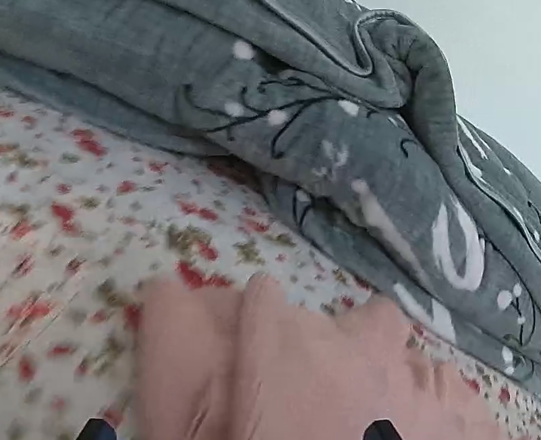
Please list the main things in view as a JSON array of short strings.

["grey patterned blanket", "floral-patterned sheet", "pink cloth", "pale wall", "dark gripper tips"]

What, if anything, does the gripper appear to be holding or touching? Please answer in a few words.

Apparently nothing; its jaws are apart.

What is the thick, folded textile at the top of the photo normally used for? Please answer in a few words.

Keeping warm in bed.

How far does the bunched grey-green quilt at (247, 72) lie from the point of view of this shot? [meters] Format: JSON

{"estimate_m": 0.332}

